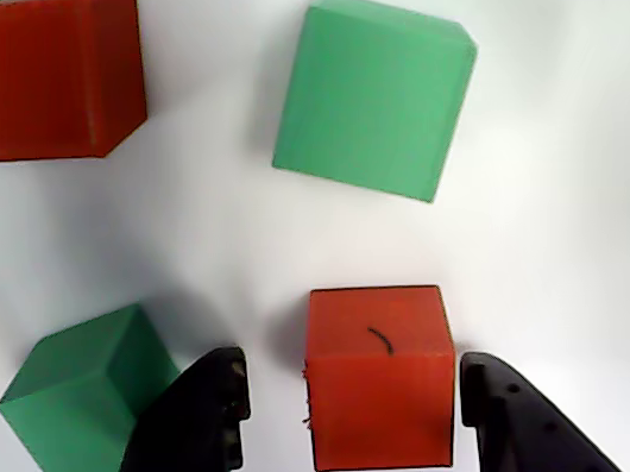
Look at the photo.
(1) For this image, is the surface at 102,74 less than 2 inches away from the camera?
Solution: Nope.
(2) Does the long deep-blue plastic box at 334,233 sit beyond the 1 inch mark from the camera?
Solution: I can't find the long deep-blue plastic box in this picture.
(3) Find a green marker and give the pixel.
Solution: I can't find the green marker in this picture.
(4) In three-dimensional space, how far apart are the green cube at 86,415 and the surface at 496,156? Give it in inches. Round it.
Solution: About 3 inches.
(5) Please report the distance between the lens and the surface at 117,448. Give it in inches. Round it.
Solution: About 4 inches.
